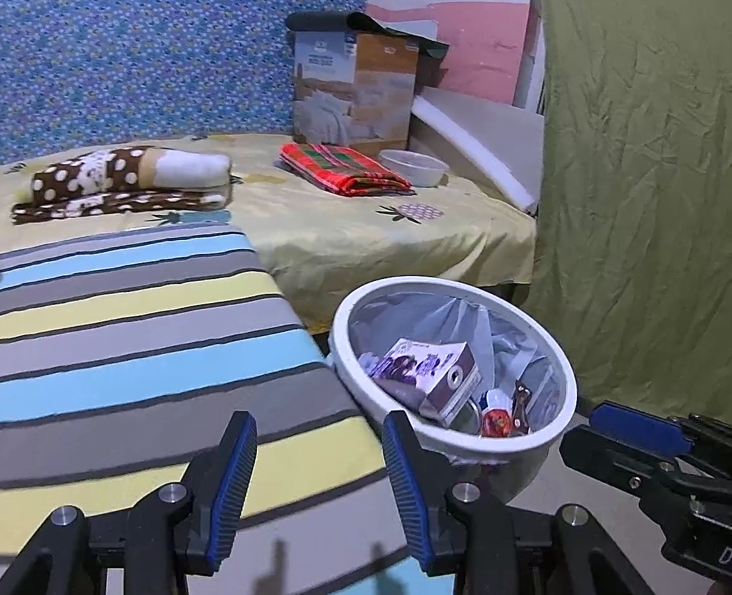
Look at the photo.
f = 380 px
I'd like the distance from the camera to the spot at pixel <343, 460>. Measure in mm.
216 mm
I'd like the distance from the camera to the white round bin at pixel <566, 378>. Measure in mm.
322 mm
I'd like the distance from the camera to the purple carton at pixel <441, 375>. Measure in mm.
240 mm
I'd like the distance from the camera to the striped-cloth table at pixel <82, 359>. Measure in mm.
230 mm
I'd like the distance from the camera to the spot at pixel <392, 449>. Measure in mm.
99 mm
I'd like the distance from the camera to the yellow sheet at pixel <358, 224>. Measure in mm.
761 mm
